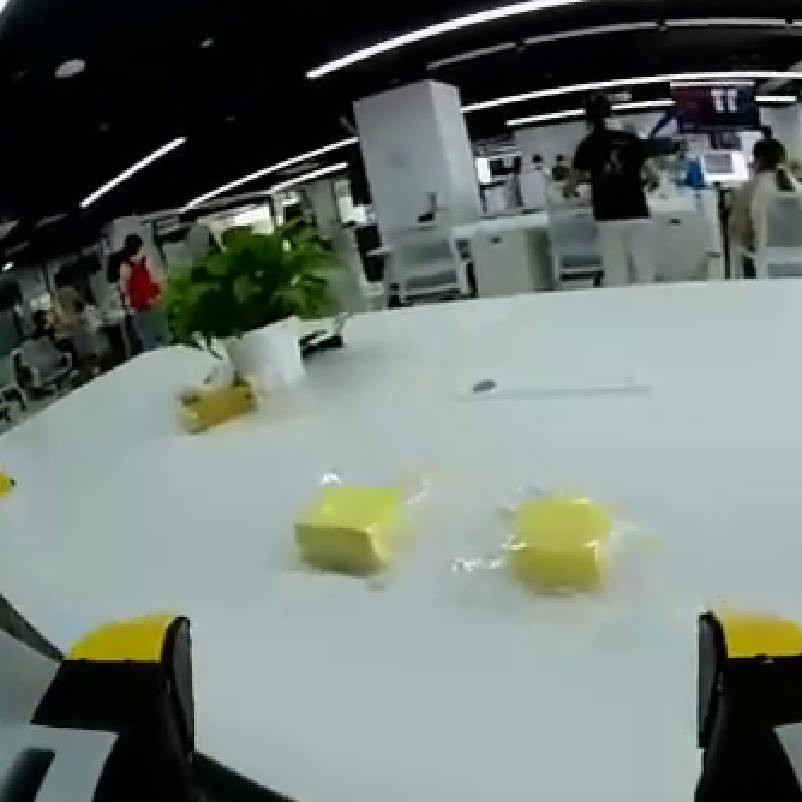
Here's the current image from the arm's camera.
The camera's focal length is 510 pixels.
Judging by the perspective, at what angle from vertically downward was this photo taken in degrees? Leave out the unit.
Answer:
68
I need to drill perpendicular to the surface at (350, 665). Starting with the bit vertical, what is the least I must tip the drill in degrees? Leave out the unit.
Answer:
0
